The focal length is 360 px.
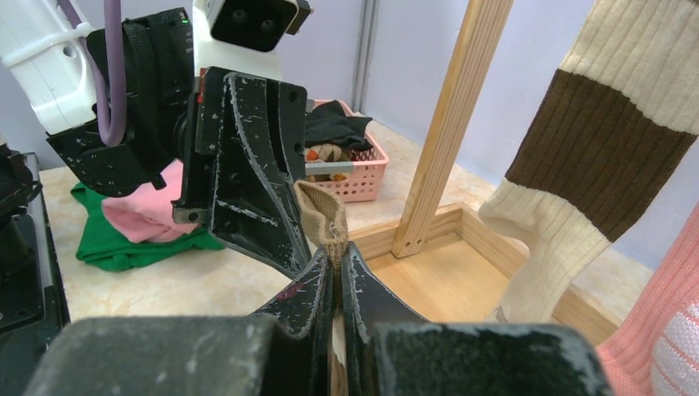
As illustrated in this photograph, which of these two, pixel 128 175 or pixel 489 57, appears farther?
pixel 489 57

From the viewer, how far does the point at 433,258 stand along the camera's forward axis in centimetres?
51.0

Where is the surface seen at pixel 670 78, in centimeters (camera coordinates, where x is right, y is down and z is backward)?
(13.1, -4.9, -14.3)

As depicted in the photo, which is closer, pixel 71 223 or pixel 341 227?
pixel 341 227

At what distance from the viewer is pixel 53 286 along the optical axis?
1.316 ft

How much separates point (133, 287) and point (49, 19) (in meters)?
0.29

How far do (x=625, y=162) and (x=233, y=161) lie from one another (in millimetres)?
203

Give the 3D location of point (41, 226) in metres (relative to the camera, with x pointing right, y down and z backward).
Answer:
(-0.416, 0.035, -0.475)

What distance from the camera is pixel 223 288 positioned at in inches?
16.91

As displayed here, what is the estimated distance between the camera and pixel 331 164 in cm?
54.6

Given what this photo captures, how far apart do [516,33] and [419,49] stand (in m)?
0.23

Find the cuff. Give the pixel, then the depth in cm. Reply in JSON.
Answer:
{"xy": [321, 208], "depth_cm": 16.4}

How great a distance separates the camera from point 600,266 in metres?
0.54

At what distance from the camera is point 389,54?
0.89 metres

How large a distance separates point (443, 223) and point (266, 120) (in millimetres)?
383

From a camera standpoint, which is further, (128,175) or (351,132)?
(351,132)

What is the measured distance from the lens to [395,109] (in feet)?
3.02

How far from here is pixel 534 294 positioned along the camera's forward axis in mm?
225
